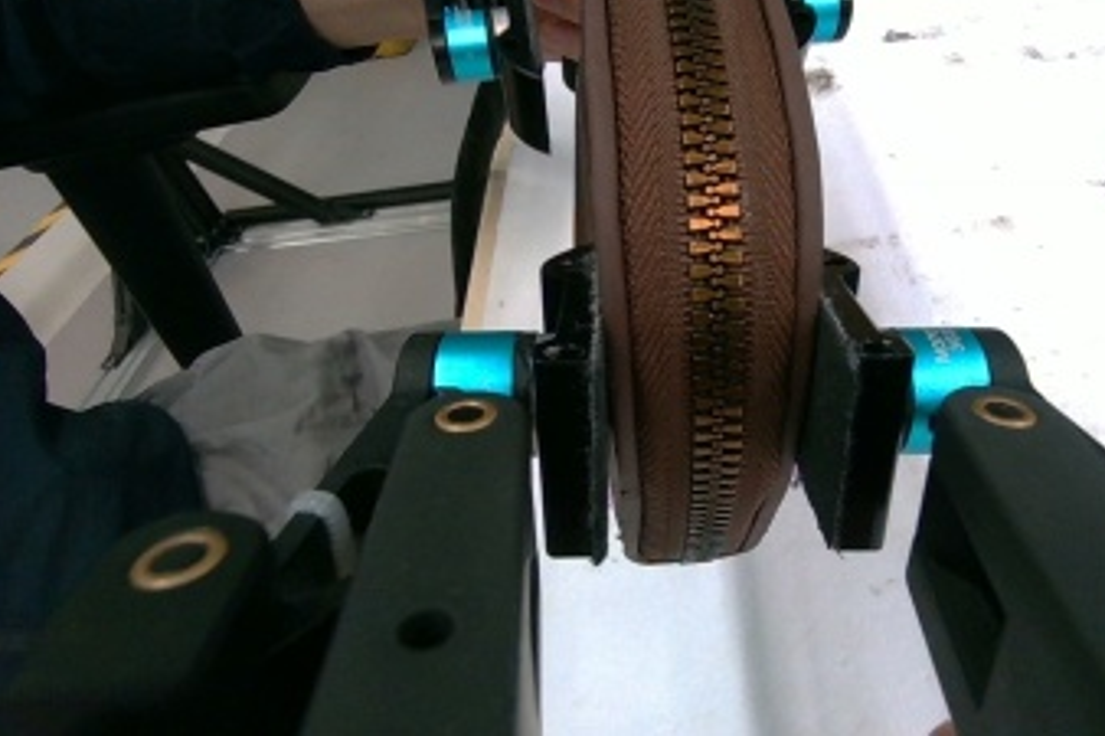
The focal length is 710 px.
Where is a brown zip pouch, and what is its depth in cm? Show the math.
Position in the image: (697, 132)
Opposite edges: (599, 256), (818, 256)
Apparent span = 818 - 599 = 219 px
Physical span ≈ 2.9 cm
Depth = focal length × physical span / apparent span = 710 × 2.9 / 219 = 9.4 cm
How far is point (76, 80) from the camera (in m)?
0.363
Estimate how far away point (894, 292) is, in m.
0.261
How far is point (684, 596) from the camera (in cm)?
19.4
